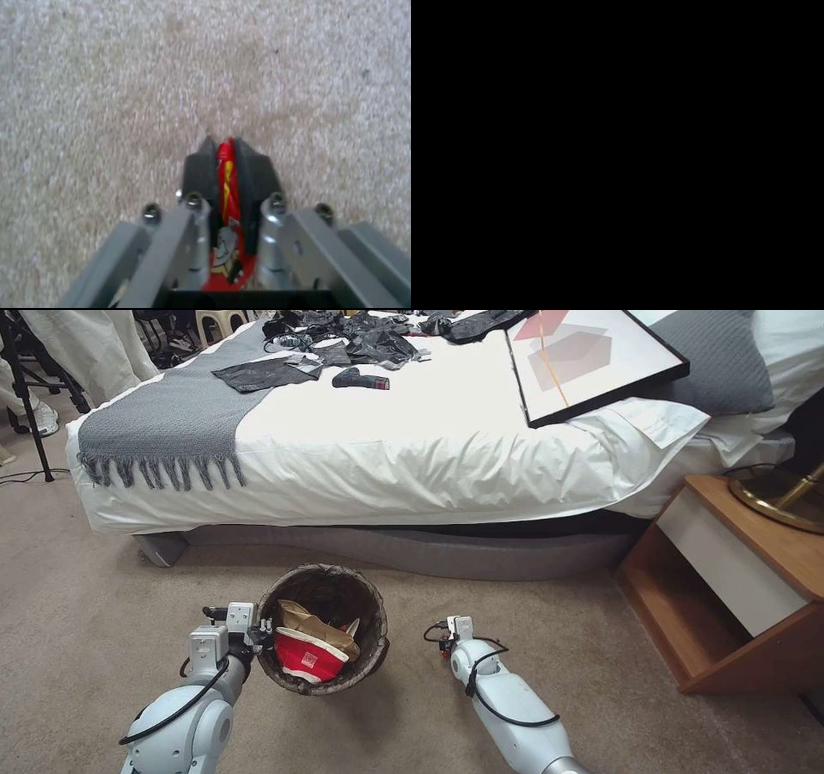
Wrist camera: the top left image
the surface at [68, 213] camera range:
150 mm
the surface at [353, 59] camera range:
165 mm
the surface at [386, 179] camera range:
159 mm
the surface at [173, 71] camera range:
164 mm
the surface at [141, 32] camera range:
167 mm
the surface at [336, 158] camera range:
162 mm
